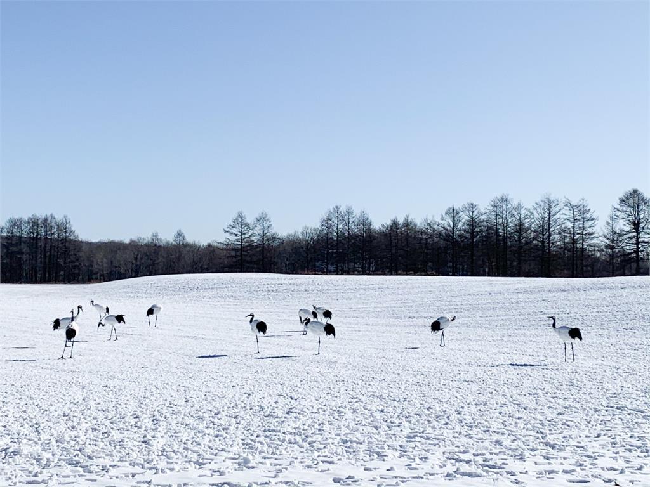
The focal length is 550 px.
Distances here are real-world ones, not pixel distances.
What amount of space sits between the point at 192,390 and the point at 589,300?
90.7ft

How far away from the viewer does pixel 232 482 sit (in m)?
6.73

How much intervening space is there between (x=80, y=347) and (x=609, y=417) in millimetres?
17342

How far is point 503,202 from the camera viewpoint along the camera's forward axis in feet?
253

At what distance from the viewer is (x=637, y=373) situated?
559 inches

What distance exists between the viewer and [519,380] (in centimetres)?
1330

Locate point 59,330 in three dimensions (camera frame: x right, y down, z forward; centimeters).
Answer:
(-1197, 394, 2469)

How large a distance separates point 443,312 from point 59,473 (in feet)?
90.3

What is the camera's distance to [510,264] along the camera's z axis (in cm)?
7788

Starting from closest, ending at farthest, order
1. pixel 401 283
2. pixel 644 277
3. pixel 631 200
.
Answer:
pixel 644 277 → pixel 401 283 → pixel 631 200

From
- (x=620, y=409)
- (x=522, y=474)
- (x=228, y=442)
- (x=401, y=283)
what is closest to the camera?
(x=522, y=474)

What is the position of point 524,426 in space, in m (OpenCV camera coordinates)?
(3.34, 3.07, 9.15)

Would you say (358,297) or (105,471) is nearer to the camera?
(105,471)

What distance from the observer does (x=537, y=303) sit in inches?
1312

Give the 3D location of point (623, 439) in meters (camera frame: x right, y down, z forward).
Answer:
(4.55, 2.99, 8.34)

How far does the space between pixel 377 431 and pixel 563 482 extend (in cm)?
311

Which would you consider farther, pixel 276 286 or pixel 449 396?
pixel 276 286

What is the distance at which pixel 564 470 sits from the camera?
698 centimetres

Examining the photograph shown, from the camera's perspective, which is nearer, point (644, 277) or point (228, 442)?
point (228, 442)

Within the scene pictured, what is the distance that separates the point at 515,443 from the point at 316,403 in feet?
13.4

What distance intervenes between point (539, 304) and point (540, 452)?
88.2 ft

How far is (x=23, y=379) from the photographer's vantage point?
1377cm

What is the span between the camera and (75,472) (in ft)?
23.6
